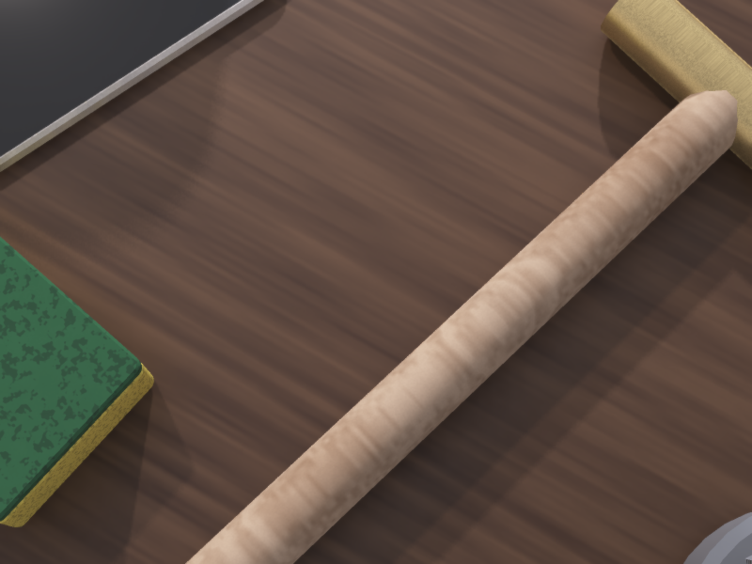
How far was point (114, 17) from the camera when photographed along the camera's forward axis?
1.555ft

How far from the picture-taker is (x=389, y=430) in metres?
0.415

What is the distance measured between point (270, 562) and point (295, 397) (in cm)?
6.4

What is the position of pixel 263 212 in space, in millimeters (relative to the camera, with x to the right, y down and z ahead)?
(-42, -26, 462)

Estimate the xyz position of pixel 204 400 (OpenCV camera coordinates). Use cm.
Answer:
(-6.2, 4.3, 44.3)

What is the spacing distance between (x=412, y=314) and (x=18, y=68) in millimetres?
177

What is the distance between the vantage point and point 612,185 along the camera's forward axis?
0.441 m

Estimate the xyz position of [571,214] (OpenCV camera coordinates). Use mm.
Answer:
(70, -24, 440)

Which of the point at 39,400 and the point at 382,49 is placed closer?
the point at 39,400

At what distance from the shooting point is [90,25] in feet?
1.551

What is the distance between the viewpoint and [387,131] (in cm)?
47.1

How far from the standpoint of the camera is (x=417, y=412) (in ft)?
1.372

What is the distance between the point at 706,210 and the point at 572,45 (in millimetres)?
83

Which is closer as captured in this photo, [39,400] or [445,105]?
[39,400]

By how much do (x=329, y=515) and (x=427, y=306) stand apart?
0.087m

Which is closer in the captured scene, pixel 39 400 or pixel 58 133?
pixel 39 400

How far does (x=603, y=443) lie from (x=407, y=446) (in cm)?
7.3

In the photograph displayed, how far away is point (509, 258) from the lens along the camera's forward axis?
1.504 feet

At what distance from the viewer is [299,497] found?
1.342ft

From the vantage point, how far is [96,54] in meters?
0.470

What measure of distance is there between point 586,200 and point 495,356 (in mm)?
66
